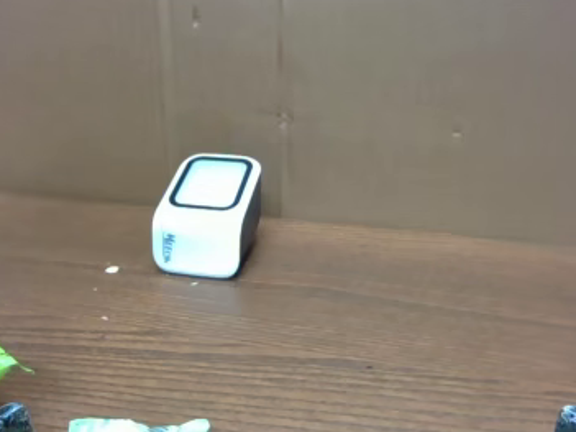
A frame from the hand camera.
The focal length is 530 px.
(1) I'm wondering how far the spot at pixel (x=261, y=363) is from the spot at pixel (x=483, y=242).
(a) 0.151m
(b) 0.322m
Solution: b
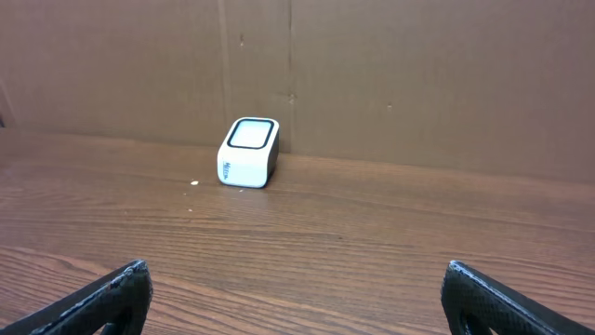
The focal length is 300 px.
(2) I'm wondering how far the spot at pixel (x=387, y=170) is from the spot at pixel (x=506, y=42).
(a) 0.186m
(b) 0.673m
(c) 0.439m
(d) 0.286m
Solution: d
